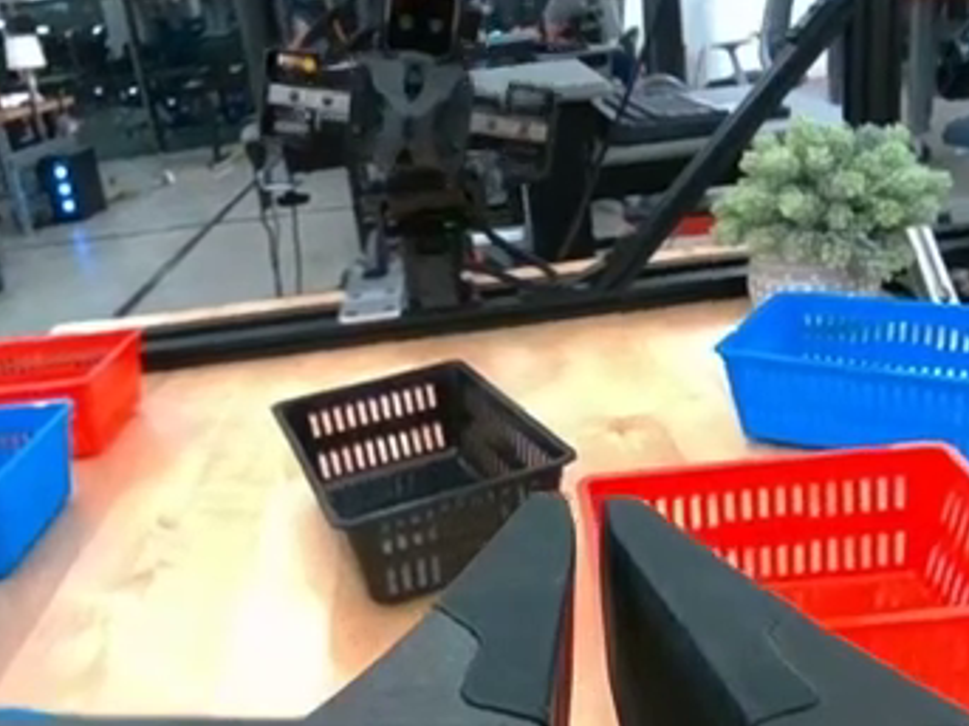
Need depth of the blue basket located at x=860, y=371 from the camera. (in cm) It's about 46cm away.
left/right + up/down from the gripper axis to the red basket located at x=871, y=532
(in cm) The sideways and vertical offset from the gripper's axis to the red basket located at x=871, y=532 is 15cm right and 13cm down.
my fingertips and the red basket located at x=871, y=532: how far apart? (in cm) About 31cm from the red basket located at x=871, y=532.
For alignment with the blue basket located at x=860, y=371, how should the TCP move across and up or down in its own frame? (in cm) It's 17cm right and 9cm down in the gripper's frame.
